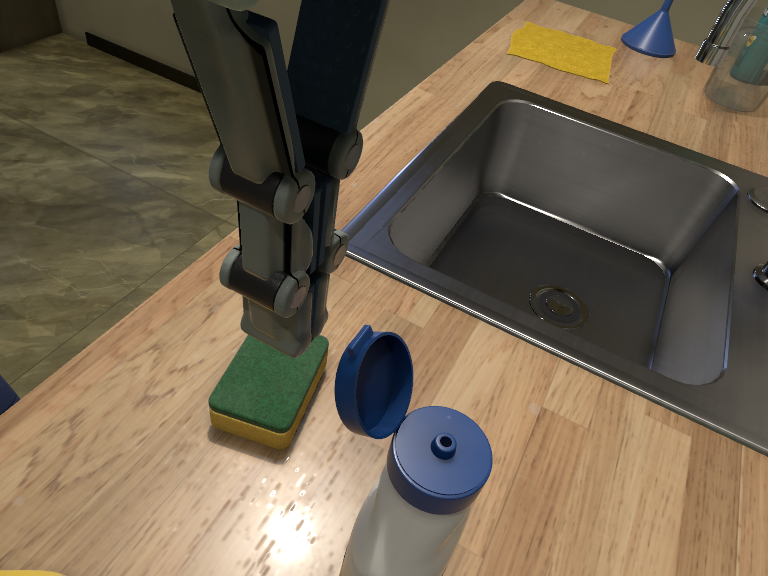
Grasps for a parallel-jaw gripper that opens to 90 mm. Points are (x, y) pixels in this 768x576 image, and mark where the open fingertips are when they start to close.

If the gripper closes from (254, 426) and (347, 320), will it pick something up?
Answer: No

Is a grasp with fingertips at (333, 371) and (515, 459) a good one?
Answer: Yes

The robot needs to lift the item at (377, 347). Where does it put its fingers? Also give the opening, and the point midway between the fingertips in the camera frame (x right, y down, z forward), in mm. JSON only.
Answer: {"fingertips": [[376, 523], [452, 406]], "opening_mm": 64, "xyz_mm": [14, 70, 233]}

